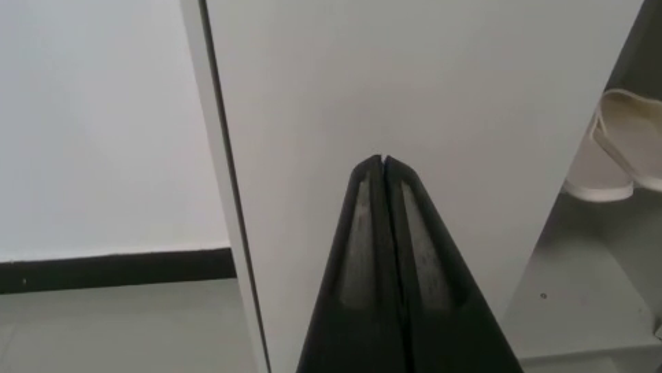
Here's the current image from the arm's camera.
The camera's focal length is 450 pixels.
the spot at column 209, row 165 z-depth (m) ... 0.680
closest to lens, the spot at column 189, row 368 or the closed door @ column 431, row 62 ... closed door @ column 431, row 62
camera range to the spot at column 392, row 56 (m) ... 0.294
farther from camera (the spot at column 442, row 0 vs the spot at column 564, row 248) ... spot at column 564, row 248
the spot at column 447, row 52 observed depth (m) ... 0.296
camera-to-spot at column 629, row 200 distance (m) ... 0.642
